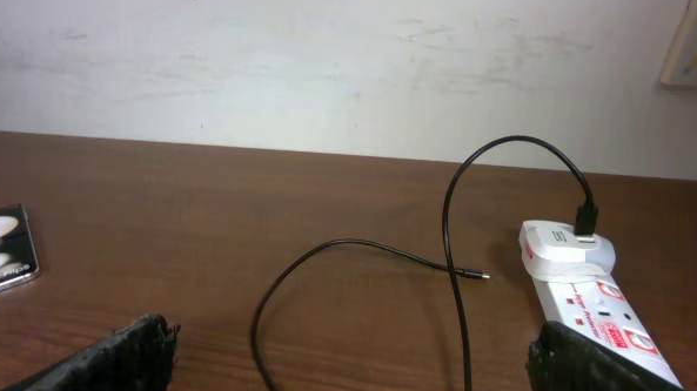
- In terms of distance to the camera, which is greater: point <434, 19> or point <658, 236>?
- Point <434, 19>.
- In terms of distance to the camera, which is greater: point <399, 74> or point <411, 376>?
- Point <399, 74>.
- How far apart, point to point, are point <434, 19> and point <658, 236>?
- 38.9 cm.
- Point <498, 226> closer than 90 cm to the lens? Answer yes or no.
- Yes.
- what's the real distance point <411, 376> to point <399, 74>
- 42.2 cm.
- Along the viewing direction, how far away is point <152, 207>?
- 48.4 cm.
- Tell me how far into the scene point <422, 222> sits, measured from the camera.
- 45.7 cm.
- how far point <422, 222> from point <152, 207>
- 33.8 cm.
